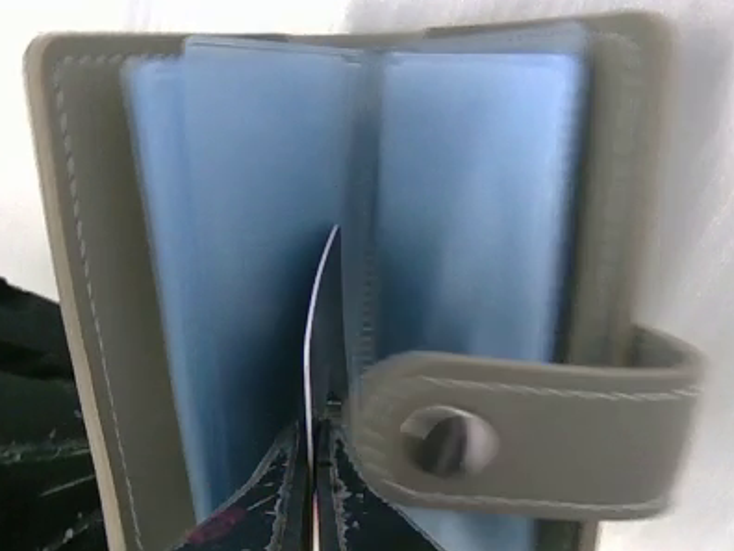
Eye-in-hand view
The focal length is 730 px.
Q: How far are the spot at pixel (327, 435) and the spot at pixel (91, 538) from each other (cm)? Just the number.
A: 7.1
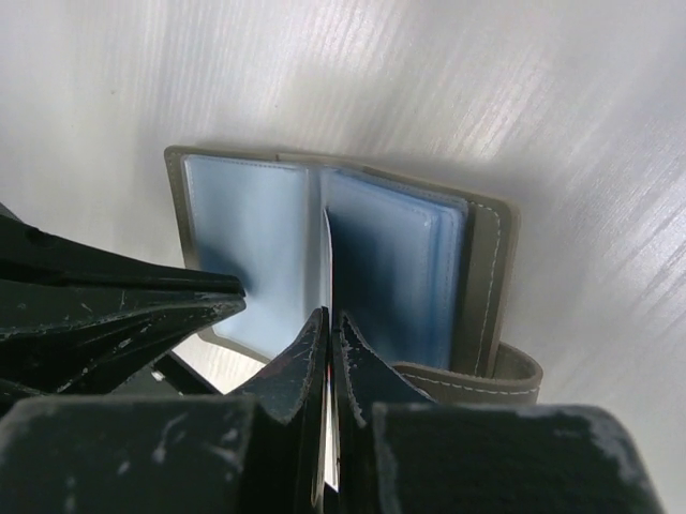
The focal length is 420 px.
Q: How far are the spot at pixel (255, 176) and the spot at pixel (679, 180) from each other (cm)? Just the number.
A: 13.8
